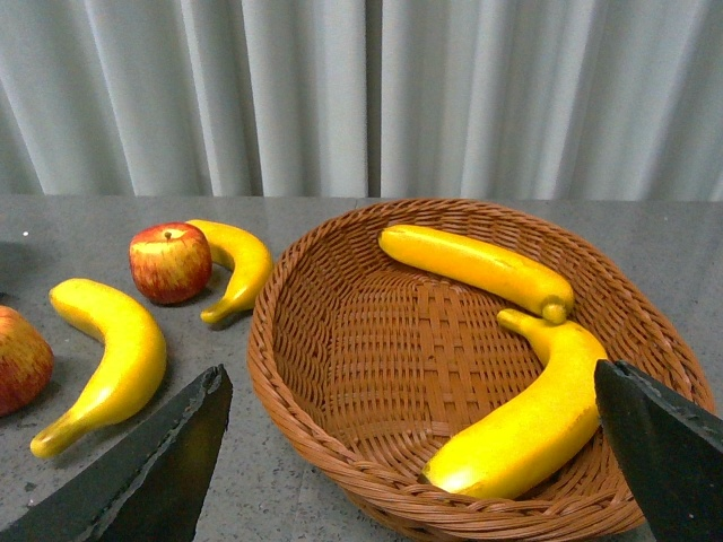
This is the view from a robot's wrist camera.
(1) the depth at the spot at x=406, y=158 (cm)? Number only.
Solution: 62.9
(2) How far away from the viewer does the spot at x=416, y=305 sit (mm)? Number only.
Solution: 379
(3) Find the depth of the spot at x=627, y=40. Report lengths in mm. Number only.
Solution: 558
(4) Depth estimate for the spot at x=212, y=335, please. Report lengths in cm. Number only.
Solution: 36.6
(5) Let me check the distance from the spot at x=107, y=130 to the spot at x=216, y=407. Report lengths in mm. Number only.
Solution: 701
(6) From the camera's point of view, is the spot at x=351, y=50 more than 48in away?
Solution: no
